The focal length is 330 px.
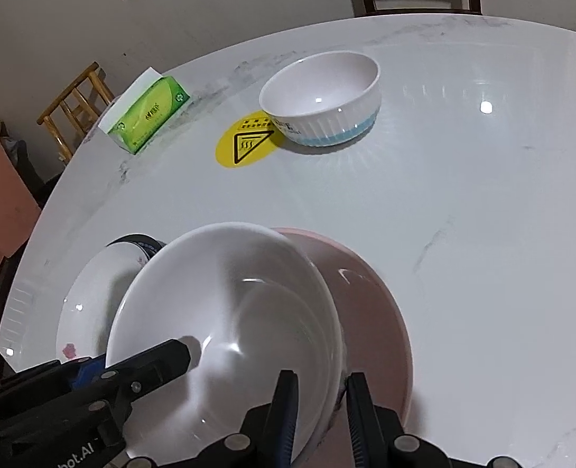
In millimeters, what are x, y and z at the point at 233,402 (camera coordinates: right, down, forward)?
(-30, 87, 153)

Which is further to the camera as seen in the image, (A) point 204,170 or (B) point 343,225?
(A) point 204,170

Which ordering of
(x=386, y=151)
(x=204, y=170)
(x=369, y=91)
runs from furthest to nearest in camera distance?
(x=204, y=170) > (x=386, y=151) > (x=369, y=91)

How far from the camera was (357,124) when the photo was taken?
0.265 meters

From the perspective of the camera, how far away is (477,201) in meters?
0.222

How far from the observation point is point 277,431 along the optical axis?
0.248 feet

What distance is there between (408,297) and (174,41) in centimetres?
137.5

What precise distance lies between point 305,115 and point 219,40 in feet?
3.729

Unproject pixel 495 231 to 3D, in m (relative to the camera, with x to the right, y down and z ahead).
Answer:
(0.151, -0.008, 0.205)

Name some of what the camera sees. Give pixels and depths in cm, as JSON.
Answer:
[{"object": "ribbed bowl", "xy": [325, 97], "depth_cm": 33.2}]

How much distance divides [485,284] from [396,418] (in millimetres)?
150

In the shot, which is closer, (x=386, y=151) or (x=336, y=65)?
(x=386, y=151)

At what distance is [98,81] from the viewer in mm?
1194

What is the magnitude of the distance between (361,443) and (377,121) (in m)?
0.301

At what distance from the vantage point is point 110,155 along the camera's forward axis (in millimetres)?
548

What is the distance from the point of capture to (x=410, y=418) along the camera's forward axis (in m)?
0.165

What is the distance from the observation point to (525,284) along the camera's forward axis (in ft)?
0.578

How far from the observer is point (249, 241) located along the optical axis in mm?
143
